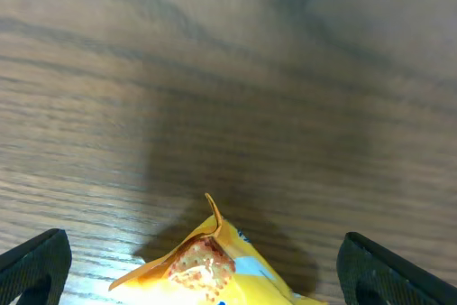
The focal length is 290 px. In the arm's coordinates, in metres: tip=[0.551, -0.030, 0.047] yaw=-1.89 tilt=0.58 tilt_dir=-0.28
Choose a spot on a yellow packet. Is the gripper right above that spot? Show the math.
Yellow packet: at (214, 272)
Going straight down, the gripper lands at: (201, 230)
Offset right in the image ≈ 0.005 m
Offset up in the image ≈ -0.016 m
Image right, in the arm's axes = (cos(yaw), sin(yaw)) = (cos(-1.89), sin(-1.89)) = (-0.314, -0.949)
Image up, in the arm's axes = (-sin(yaw), cos(yaw)) = (0.949, -0.314)
Move = offset right · image right + offset up · image up = 0.005 · (-0.314, -0.949) + (-0.016) · (0.949, -0.314) = (-0.017, 0.000) m
Goal = tip + move = (0.551, -0.030) + (-0.017, 0.000) = (0.534, -0.030) m
Distance to move = √((-0.017)² + 0.000²) = 0.017 m
Lined up (within 0.02 m)? 0.017 < 0.02, so yes
